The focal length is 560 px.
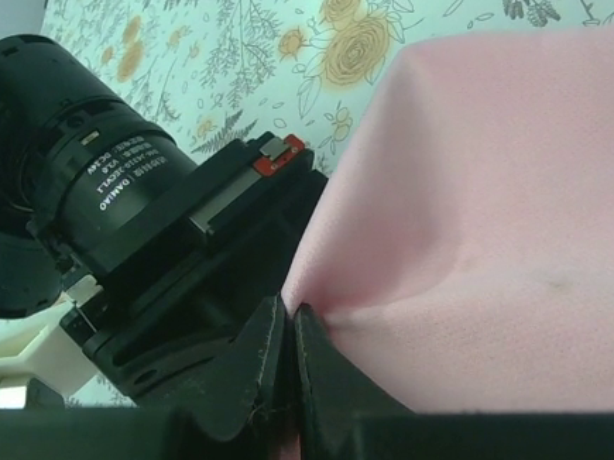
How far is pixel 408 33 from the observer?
0.276 m

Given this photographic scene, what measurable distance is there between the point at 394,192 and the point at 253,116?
6.88 inches

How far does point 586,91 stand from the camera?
0.632 feet

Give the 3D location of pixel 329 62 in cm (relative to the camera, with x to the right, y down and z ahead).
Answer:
(1.2, -9.2, 30.7)

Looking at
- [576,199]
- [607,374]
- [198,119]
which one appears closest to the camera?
[607,374]

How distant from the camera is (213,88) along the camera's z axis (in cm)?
37.7

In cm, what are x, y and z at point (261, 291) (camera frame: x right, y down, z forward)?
(-1.6, 2.1, 19.1)

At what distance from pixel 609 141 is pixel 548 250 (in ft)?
0.136

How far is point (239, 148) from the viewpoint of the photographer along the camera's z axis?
7.50 inches

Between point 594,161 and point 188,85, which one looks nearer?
point 594,161

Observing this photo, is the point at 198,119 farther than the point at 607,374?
Yes

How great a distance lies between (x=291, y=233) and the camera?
7.73 inches

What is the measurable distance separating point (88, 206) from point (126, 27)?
0.381 metres

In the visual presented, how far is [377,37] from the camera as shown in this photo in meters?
0.289

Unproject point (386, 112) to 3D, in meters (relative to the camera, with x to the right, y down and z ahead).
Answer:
(0.027, -0.041, 0.194)

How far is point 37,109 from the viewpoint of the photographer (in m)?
0.200

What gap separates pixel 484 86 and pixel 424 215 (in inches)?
2.16

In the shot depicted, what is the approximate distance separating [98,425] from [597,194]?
185 millimetres

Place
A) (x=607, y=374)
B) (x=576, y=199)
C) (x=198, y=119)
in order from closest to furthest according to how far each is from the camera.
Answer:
(x=607, y=374) → (x=576, y=199) → (x=198, y=119)

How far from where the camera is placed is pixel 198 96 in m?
0.388

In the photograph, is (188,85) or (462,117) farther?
(188,85)

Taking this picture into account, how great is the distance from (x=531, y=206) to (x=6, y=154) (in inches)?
7.47

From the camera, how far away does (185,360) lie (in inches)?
7.08
